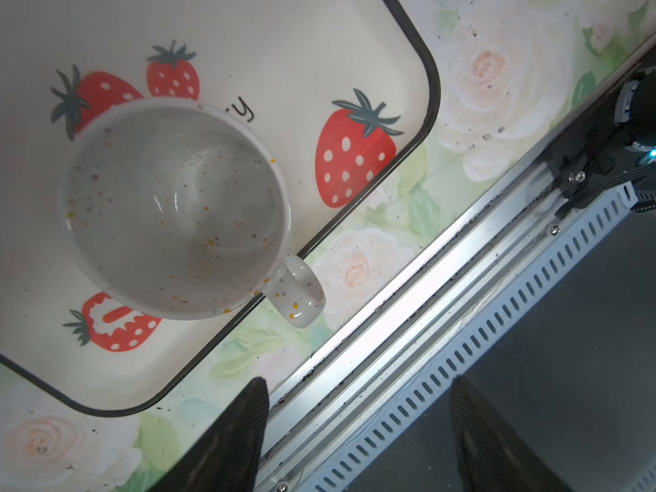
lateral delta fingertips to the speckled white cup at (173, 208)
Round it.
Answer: Roughly 12 centimeters left.
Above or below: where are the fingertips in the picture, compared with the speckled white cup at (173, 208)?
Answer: In the picture, the fingertips are below the speckled white cup at (173, 208).
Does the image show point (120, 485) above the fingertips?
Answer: No.
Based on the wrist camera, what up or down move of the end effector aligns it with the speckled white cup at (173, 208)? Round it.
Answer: The speckled white cup at (173, 208) is 2 centimeters up.
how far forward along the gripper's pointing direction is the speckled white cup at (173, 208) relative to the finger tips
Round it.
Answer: Still 12 centimeters.
